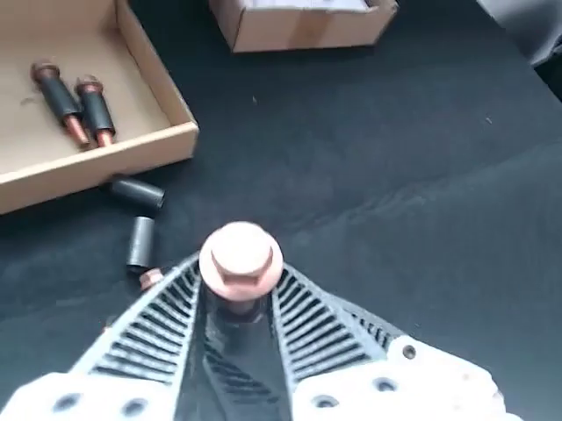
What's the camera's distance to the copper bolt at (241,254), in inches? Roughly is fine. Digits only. 5
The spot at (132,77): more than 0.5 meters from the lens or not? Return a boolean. false
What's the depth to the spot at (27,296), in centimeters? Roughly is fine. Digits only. 23
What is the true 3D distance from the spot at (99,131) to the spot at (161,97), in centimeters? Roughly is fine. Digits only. 6
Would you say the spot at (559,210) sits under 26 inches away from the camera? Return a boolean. true
